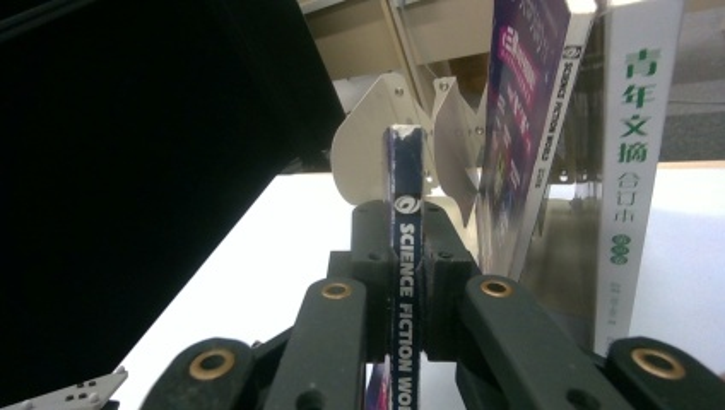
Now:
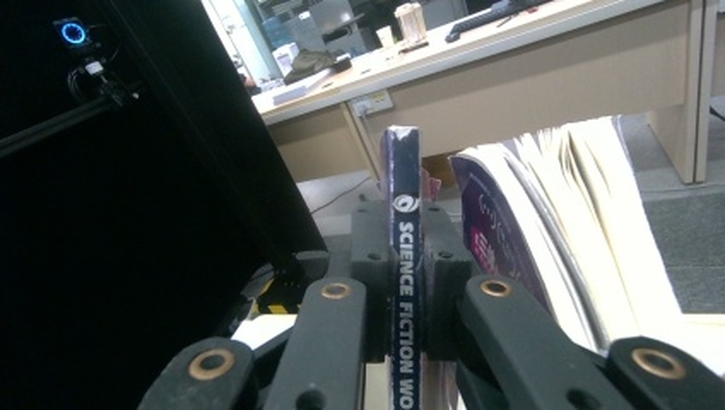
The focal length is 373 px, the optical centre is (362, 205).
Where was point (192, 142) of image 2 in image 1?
[226, 27]
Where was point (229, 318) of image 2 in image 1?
hidden
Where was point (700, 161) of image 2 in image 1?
out of view
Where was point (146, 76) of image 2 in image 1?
out of view
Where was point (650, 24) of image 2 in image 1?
out of view
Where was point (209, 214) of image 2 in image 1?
[243, 105]
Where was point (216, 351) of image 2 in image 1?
on the gripper
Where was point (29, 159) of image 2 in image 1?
[74, 29]
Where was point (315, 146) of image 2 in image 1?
[349, 41]
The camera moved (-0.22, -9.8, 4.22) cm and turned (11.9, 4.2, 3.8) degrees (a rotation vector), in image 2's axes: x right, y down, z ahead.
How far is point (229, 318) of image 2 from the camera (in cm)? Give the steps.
Same point in image 1: hidden, so can't triangulate
Depth ≈ 161.4 cm
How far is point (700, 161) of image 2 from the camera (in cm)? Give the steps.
Same point in image 1: out of view, so can't triangulate
Depth ≈ 131.3 cm
